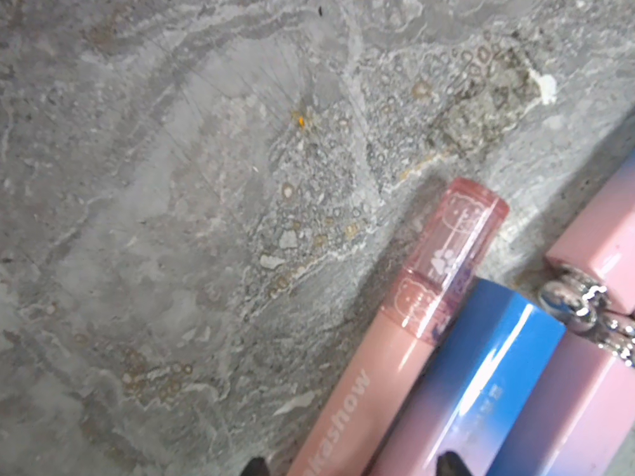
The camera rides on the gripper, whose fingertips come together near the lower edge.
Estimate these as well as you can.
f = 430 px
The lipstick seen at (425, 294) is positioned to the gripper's right.
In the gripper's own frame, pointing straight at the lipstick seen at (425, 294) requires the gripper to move up.
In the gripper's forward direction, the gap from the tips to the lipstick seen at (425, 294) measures 26 millimeters.
